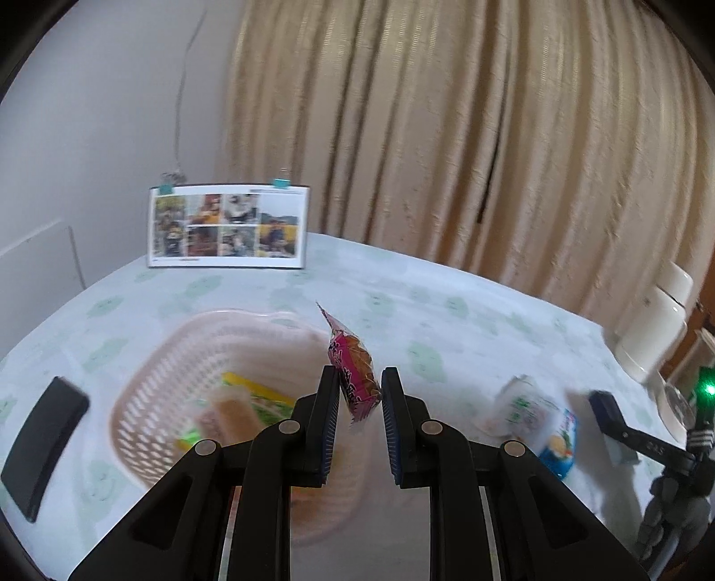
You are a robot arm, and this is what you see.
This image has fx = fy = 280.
The range from the camera to point (x=239, y=84) is 0.77 m.
The camera sees point (x=347, y=244) at a depth of 0.52 m.
Ranking point (x=463, y=103) and point (x=540, y=292) by depth, the farther comes out as point (x=540, y=292).
As far as I can tell, point (x=195, y=350) is 0.20 m from the camera.
In this image, the depth of point (x=161, y=349) is roughly 0.16 m.
Straight-line distance, point (x=161, y=349) to point (x=195, y=350): 0.03 m.
Looking through the camera, point (x=224, y=377) is about 0.21 m away.
